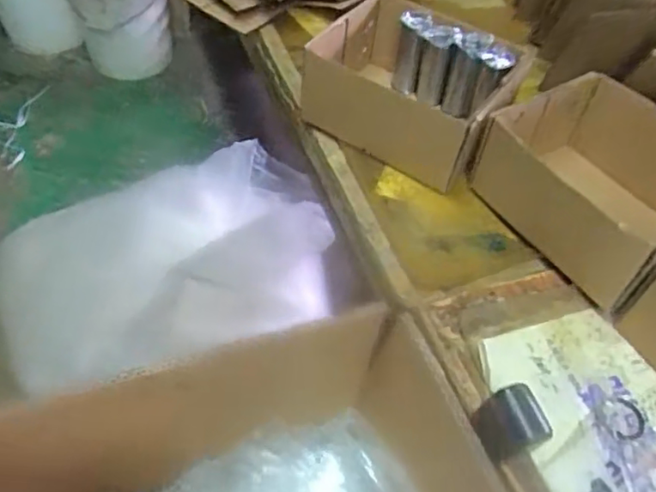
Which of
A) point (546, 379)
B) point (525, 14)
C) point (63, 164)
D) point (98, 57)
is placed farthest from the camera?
point (98, 57)

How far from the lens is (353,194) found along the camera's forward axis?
0.621 metres

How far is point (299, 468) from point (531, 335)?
0.231 m

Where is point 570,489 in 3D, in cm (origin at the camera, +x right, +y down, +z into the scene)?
(17.9, 18.0, 44.7)

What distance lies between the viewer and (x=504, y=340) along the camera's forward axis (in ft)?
1.713

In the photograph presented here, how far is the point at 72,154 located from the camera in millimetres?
1804

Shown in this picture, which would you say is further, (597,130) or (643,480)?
(597,130)

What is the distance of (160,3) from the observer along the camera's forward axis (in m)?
1.805

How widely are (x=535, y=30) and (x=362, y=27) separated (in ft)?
0.889

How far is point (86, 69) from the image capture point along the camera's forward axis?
213.2 cm

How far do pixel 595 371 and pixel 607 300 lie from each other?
0.062 m

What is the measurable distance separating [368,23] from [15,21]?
1849 millimetres

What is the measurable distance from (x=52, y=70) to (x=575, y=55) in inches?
75.92

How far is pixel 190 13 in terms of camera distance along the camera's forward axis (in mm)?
2225

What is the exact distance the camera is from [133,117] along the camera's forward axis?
79.99 inches

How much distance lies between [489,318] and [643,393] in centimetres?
13.4

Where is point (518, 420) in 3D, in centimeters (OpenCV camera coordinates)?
(10.9, 10.0, 34.8)

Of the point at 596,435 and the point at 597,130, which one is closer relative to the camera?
the point at 596,435

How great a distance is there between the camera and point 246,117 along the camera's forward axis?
187.9 cm

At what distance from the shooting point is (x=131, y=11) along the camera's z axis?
1846mm

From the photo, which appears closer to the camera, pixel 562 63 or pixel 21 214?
pixel 562 63

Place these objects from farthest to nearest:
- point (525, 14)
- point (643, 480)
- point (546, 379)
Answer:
point (525, 14), point (546, 379), point (643, 480)

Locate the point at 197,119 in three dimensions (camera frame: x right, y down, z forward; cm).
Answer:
(-44.0, -42.4, 199.5)
